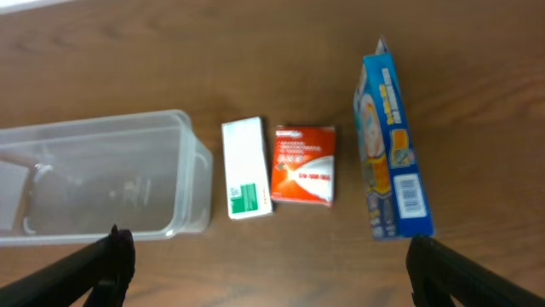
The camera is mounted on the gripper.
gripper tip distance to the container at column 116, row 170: 15 in
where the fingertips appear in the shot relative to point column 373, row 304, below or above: above
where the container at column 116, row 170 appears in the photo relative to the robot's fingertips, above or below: above
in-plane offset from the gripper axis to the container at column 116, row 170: 9 in left, then 5 in down
